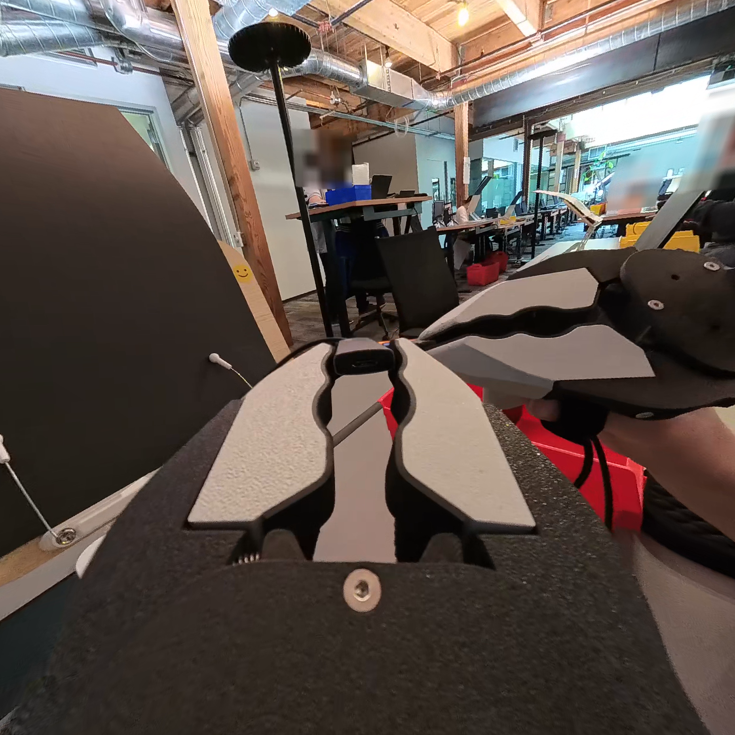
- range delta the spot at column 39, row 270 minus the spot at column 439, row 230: -375.9cm.
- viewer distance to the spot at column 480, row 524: 6.3cm.
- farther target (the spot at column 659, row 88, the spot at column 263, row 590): The spot at column 659, row 88.
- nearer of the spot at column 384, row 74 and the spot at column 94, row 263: The spot at column 94, row 263.
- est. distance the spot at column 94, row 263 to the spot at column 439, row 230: 423.9cm.
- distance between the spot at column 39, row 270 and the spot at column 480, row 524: 39.7cm.
